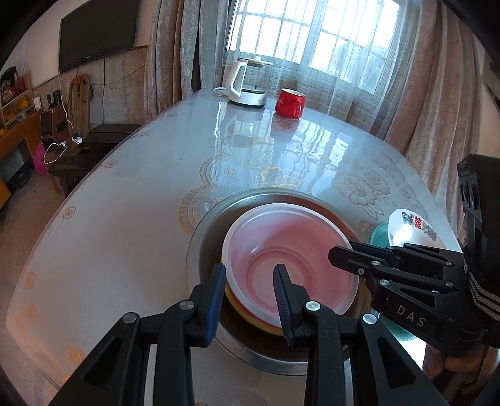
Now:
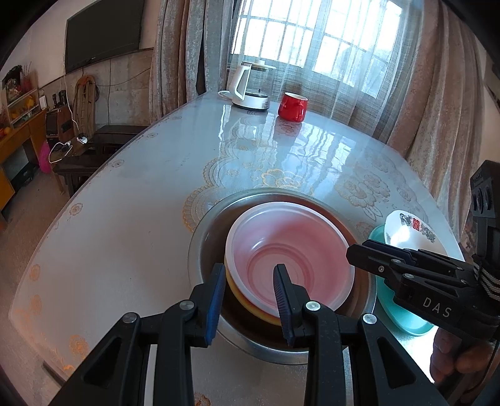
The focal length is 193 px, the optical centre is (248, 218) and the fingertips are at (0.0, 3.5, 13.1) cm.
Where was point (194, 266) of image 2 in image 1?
[193, 270]
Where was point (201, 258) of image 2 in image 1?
[200, 262]
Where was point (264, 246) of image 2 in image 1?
[263, 249]
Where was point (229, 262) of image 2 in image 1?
[227, 267]
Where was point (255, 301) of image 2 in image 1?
[254, 311]
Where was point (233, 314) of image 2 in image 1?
[232, 321]
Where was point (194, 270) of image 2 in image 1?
[193, 275]
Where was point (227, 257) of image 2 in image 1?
[224, 262]
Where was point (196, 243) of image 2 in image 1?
[194, 246]
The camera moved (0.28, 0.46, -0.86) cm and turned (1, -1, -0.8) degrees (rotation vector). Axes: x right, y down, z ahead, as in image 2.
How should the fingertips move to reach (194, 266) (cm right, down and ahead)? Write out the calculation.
Same point in image 1: (193, 270)
Lens distortion: small
With the camera's turn undone = (193, 270) rotated by (-1, 1, 0.8) degrees = (196, 273)
Shift in y = 273 − 266 = 7 px, too small to triangulate
Estimated depth ≈ 13.8 cm
Right of the camera ≈ -4.1 cm
Down from the camera ≈ 3.6 cm
Offset = (right, down, depth) − fingertips = (-4.1, 3.6, 13.8) − (0.0, 3.5, 13.1) = (-4.1, 0.1, 0.7) cm
Would the fingertips close on that exact spot? maybe
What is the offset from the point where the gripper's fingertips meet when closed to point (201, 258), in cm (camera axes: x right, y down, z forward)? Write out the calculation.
Same point in image 1: (200, 262)
Lens distortion: small
With the camera's turn undone = (200, 262) rotated by (-1, 1, 0.8) degrees = (203, 265)
Shift in y = 265 − 258 = 7 px, too small to triangulate
Estimated depth ≈ 14.4 cm
Right of the camera ≈ -3.7 cm
Down from the camera ≈ 3.2 cm
Offset = (right, down, depth) − fingertips = (-3.7, 3.2, 14.4) − (0.0, 3.5, 13.1) = (-3.7, -0.3, 1.3) cm
Would the fingertips close on that exact spot? maybe
